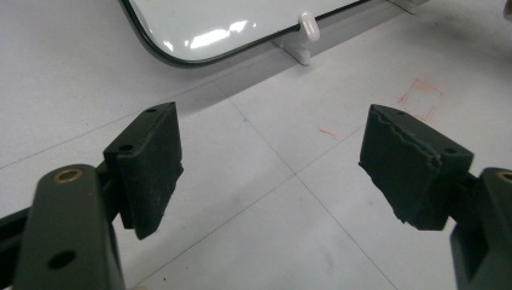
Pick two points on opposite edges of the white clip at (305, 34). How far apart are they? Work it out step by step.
True size ≈ 3.3 cm
Opposite edges: (290, 55), (315, 23)
Apparent size = sqrt((315 - 290)^2 + (55 - 23)^2) = 41 px
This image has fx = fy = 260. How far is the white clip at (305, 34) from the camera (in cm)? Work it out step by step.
Distance from the camera = focal length * true size / apparent size = 260 * 3.3 / 41 = 20.9 cm
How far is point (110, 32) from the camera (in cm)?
21.2
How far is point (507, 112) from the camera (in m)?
0.224
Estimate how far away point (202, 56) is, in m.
0.159
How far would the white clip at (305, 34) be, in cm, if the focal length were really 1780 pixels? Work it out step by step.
Distance from the camera = focal length * true size / apparent size = 1780 * 3.3 / 41 = 143.3 cm
